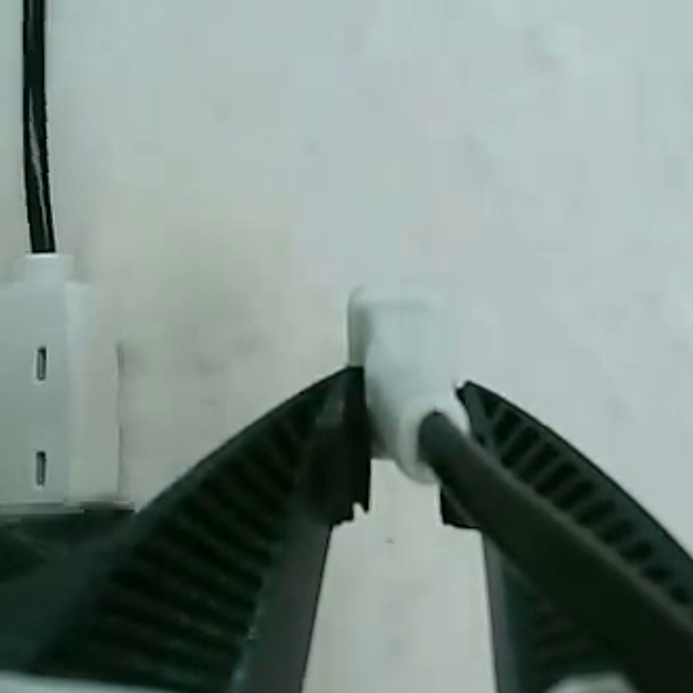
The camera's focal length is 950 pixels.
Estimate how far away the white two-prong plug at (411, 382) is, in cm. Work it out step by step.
Real size ≈ 1.3 cm
Opposite edges: (364, 392), (455, 374)
Size in the image = √((455 − 364)² + (392 − 374)²) = 93 px
Distance from the camera = focal length × real size ÷ size in the image = 950 × 1.3 ÷ 93 = 13.3 cm
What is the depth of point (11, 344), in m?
0.20
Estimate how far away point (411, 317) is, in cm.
14.0
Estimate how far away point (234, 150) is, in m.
0.23
